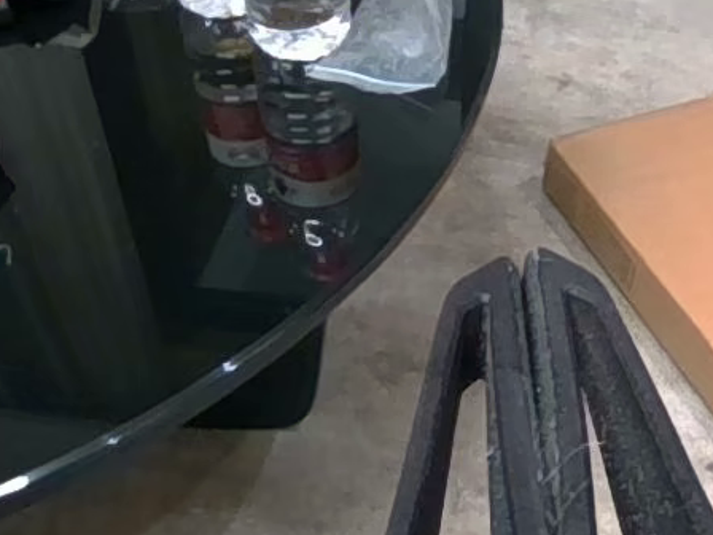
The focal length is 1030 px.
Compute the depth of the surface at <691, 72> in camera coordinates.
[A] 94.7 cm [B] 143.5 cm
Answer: [B]
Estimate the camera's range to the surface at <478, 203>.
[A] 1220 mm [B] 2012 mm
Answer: [A]
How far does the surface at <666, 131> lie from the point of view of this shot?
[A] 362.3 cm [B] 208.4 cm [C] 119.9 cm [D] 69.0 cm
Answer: [C]
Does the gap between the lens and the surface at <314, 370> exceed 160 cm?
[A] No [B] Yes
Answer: [A]
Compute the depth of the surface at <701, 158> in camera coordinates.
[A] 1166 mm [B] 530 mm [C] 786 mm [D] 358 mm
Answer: [A]
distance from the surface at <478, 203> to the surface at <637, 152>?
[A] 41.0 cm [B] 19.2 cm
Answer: [B]
